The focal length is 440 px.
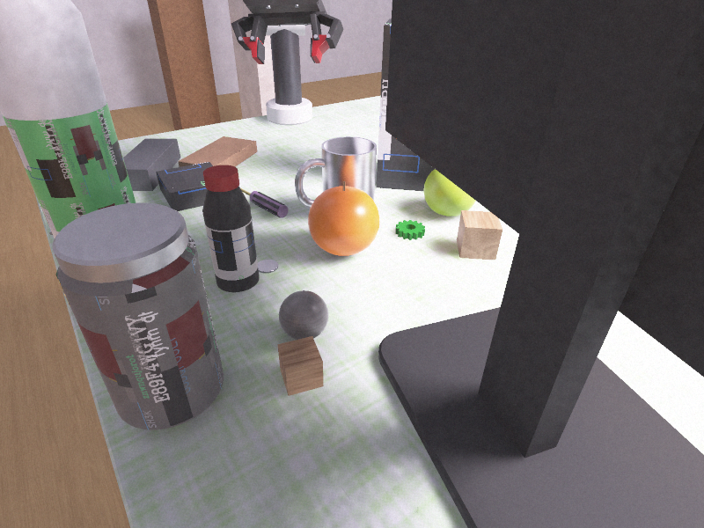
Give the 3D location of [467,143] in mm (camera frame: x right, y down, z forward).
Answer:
(86, -90, 332)

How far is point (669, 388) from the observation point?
35.0cm

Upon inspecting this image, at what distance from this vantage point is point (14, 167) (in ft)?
7.550

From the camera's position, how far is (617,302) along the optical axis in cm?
22.4

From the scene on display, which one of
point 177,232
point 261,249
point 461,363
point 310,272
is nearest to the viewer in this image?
point 177,232

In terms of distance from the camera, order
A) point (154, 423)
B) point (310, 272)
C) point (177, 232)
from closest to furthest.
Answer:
point (177, 232) < point (154, 423) < point (310, 272)

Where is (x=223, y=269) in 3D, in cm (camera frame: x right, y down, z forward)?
(-12.3, 0.6, 42.9)

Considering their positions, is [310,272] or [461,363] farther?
[310,272]

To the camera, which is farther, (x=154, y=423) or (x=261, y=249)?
(x=261, y=249)

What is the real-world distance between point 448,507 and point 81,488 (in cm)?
94.5

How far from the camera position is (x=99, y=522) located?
2.827 ft

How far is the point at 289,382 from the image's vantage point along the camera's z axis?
33.1 cm

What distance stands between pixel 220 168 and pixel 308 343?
0.178m

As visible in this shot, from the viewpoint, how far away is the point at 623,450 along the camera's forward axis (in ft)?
0.963

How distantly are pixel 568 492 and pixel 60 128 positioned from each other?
49.0cm

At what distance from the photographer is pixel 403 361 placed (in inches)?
14.04

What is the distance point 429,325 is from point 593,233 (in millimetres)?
205

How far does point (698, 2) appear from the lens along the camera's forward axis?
0.481 feet

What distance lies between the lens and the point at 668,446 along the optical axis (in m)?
0.296

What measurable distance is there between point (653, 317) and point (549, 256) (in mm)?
54

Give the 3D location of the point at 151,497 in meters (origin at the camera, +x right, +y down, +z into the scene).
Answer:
(-0.123, 0.144, 0.274)

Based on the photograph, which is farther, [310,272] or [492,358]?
[310,272]

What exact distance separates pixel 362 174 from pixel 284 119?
16.93 inches
